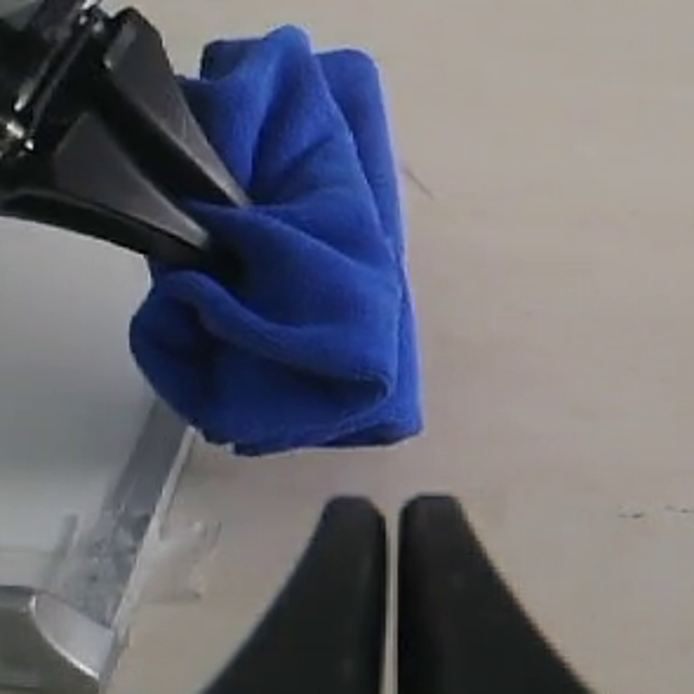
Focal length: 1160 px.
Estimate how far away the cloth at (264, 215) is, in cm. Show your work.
Actual size ≈ 11.5 cm
Endpoints: (251, 38), (283, 451)
Size in pixels = sqrt((283 - 251)^2 + (451 - 38)^2) = 414 px
Distance = focal length * actual size / size in pixels = 1160 * 11.5 / 414 = 32.2 cm
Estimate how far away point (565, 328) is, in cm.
40.8
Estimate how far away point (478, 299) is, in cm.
42.0
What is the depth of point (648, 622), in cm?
31.0
